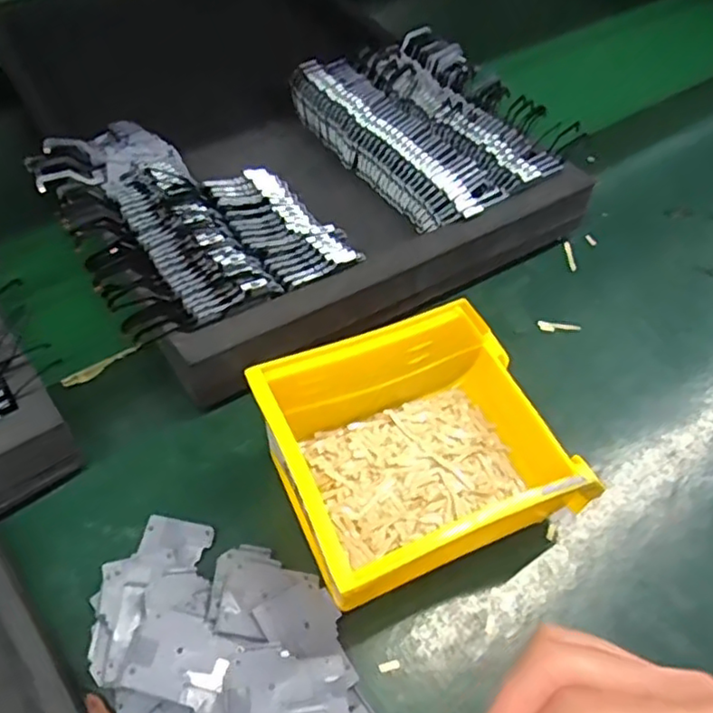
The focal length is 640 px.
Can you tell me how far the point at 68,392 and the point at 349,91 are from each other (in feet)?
0.94

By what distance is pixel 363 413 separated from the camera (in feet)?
1.17

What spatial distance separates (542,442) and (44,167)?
0.33m

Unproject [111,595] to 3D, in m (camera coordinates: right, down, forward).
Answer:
(-0.104, 0.102, 0.276)

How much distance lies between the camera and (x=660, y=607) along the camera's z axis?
0.32m

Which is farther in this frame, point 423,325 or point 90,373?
point 90,373

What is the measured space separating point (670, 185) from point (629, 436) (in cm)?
22.9

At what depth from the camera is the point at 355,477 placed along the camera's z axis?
0.33 metres

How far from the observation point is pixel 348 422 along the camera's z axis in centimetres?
35.4

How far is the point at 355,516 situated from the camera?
0.32m

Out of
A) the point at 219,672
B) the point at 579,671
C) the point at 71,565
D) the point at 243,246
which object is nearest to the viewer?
the point at 579,671

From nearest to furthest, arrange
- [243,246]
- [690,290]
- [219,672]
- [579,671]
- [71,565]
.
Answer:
[579,671] → [219,672] → [71,565] → [243,246] → [690,290]

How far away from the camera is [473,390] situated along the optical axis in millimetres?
365

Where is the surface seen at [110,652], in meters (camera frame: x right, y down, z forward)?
(-0.099, 0.119, 0.262)

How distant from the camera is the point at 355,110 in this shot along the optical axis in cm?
44.9

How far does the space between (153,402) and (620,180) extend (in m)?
0.38

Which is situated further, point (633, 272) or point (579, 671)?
point (633, 272)

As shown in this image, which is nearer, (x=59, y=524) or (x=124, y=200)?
(x=59, y=524)

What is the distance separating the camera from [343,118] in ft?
1.48

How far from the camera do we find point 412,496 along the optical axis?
1.089ft

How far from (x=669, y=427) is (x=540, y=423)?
9.6 cm

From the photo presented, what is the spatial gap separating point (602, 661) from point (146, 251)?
29.6 centimetres

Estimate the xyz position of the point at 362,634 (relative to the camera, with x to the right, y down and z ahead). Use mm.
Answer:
(3, 125, 293)
